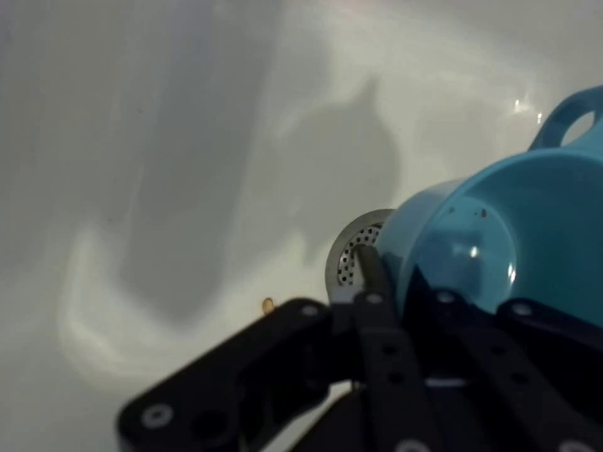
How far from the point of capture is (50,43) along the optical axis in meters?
0.303

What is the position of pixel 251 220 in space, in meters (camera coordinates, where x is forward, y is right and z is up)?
(0.370, -0.040, 0.004)

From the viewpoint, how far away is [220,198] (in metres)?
0.359

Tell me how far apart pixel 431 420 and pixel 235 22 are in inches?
12.77

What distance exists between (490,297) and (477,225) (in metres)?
0.032

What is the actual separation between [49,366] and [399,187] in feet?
1.019

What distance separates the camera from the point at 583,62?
426 mm

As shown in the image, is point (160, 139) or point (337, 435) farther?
point (160, 139)

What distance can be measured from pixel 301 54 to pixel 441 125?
0.140 metres

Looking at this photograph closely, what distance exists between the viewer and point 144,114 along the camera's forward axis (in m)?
0.329

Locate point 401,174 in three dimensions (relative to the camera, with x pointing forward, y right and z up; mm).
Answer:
(403, 88, 45)

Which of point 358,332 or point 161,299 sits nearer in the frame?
point 358,332

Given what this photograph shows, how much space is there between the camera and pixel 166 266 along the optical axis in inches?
13.99

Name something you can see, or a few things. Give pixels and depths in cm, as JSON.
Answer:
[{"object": "drain", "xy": [338, 257], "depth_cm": 40.2}, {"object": "basin floor", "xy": [183, 157], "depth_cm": 34.4}]

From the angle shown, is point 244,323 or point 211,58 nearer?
point 211,58

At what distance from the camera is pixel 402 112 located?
0.391 metres

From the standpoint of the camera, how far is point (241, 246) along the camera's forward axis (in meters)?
0.372

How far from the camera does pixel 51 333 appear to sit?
337 mm
